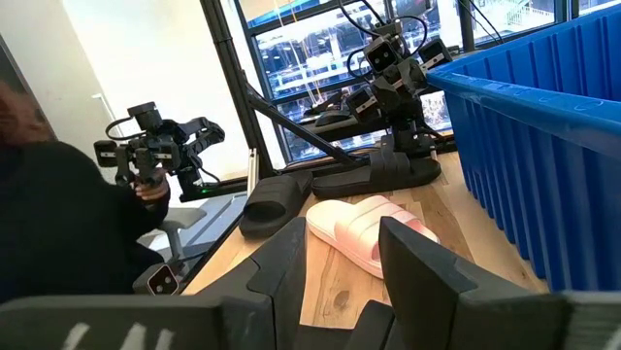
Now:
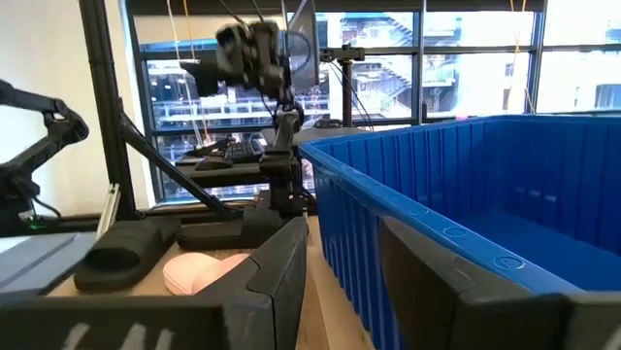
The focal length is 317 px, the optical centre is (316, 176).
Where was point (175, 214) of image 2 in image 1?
[306, 168]
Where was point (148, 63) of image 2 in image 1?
[257, 39]
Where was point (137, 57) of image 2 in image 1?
[247, 35]
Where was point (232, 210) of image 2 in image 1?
[357, 158]
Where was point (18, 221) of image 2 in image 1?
[194, 188]
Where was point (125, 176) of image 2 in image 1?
[260, 141]
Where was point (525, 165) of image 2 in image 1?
out of view
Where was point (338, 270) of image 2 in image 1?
[485, 201]
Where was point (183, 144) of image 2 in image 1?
[299, 108]
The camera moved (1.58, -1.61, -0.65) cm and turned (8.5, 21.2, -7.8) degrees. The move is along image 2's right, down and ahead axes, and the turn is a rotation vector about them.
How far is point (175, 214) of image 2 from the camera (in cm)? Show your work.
Match in image 1: (306, 168)
Lens distortion: small
With the camera's turn undone = (306, 168) rotated by (-8.5, -21.2, 7.8) degrees = (179, 207)
Parallax in y = 207 − 214 = -7 px, too small to triangulate
Estimated depth ≈ 80.2 cm
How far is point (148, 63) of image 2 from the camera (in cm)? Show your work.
Match in image 1: (257, 39)
Lens distortion: small
With the camera's turn undone = (257, 39) rotated by (-8.5, -21.2, 7.8) degrees = (147, 62)
Parallax in x = 147 − 148 = -1 px, too small to triangulate
Estimated depth ≈ 315.6 cm
